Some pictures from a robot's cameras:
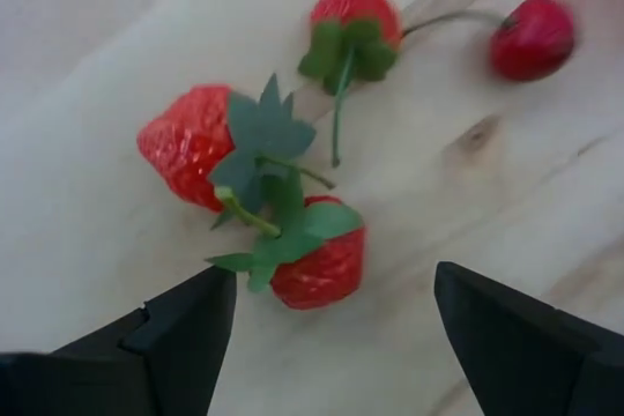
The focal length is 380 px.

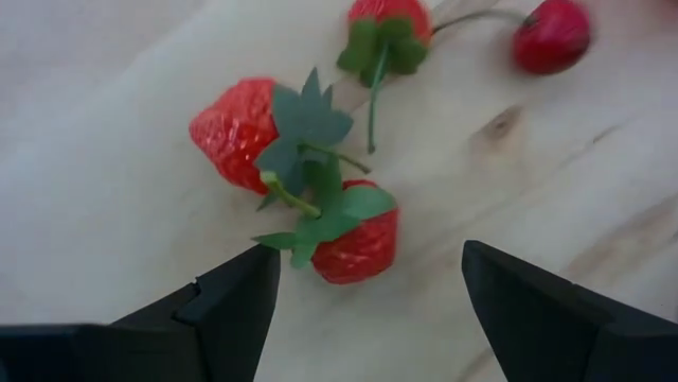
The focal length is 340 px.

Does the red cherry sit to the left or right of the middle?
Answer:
right
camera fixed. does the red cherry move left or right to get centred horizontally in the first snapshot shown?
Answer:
left
